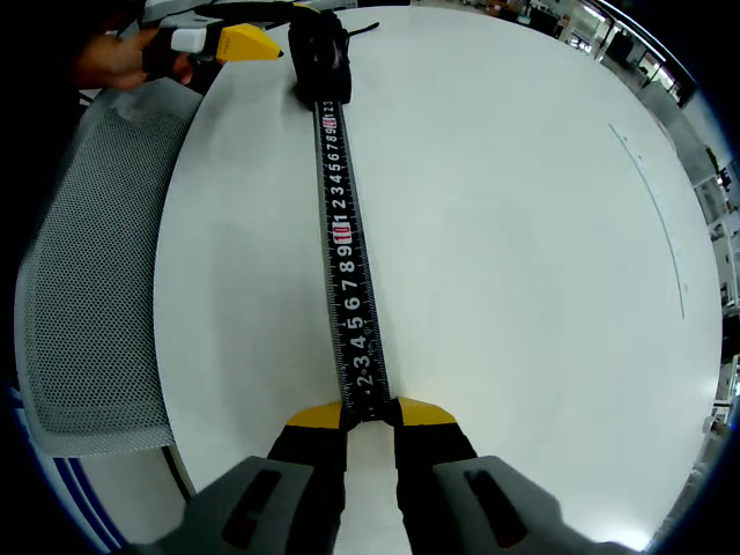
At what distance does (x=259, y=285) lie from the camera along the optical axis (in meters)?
0.143

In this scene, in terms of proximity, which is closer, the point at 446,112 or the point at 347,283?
the point at 347,283

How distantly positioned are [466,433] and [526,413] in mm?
43

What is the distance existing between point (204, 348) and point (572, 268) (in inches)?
10.53

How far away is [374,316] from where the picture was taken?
0.398 ft

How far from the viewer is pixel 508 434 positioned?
117 millimetres

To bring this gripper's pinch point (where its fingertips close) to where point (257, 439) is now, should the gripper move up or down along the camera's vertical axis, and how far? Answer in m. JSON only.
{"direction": "down", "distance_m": 0.039}

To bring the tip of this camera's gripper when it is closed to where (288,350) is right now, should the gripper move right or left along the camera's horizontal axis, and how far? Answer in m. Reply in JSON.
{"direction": "left", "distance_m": 0.054}

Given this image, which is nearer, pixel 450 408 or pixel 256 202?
pixel 450 408

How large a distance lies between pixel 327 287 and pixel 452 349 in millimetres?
77

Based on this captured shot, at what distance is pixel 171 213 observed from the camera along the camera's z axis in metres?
0.161

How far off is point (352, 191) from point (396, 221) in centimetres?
3.2

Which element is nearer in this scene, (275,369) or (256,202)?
(275,369)

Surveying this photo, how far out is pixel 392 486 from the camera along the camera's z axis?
0.376 feet

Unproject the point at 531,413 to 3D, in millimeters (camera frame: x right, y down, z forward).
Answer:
(101, 82, 118)

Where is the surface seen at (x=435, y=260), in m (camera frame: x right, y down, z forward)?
(0.036, -0.015, 0.140)

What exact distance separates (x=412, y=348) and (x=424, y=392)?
0.027 m

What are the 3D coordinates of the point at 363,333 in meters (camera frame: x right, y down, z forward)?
(-0.005, 0.023, 0.118)

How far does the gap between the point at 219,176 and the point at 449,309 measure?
20.7cm

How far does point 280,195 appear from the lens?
0.505 feet

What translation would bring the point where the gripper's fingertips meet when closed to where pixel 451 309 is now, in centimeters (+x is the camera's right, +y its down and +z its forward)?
(4.0, -4.9, 0.8)

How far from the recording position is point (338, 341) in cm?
11.6

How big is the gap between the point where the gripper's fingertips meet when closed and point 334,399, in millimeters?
26

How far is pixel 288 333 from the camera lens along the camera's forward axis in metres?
0.136

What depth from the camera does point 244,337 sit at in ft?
0.450
